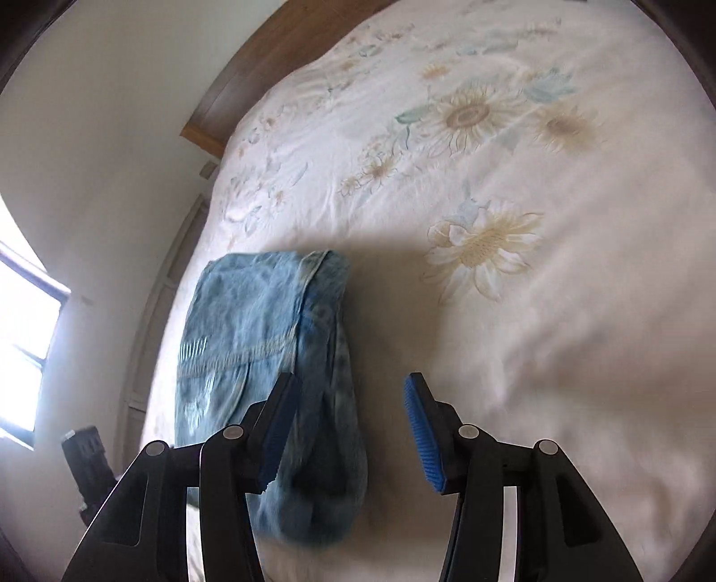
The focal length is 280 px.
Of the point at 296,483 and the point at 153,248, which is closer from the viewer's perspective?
the point at 296,483

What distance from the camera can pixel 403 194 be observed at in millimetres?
227

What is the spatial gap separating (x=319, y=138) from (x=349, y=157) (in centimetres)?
21.0

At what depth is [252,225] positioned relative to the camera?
53.1 centimetres

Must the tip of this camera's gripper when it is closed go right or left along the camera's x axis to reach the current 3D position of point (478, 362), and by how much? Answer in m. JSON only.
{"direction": "right", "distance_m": 0.064}

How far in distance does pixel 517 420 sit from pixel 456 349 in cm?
5.2

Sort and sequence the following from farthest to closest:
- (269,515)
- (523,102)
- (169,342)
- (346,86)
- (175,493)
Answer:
(169,342) → (346,86) → (523,102) → (269,515) → (175,493)

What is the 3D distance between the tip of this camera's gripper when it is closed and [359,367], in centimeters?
5.6

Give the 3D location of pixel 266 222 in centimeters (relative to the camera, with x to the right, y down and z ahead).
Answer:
(-15.3, -14.7, 46.2)

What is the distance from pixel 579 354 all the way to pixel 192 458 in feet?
0.521

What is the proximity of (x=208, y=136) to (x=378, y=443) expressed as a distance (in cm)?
187.1

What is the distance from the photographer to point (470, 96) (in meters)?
0.215

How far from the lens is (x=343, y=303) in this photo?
224 mm

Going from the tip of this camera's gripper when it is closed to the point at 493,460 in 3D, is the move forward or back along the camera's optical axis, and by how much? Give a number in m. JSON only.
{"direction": "back", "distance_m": 0.070}

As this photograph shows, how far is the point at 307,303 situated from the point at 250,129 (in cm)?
112.3

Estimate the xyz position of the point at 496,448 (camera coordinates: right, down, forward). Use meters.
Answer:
(0.042, 0.042, 0.064)

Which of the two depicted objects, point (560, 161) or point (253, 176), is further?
point (253, 176)

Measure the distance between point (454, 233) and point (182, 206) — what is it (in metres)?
2.012

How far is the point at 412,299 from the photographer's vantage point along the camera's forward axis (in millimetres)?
177

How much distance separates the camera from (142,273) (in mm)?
1289

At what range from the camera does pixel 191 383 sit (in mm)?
246

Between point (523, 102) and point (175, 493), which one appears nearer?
point (175, 493)

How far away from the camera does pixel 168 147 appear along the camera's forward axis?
1339mm

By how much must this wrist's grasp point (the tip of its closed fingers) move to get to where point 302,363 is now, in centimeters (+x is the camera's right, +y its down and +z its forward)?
(-3.0, -0.3, 2.6)

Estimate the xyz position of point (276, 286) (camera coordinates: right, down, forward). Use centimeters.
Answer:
(-6.1, -1.5, 21.7)

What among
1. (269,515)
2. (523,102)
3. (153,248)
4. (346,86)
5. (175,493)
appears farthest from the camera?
(153,248)

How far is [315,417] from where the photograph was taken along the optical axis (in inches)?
5.62
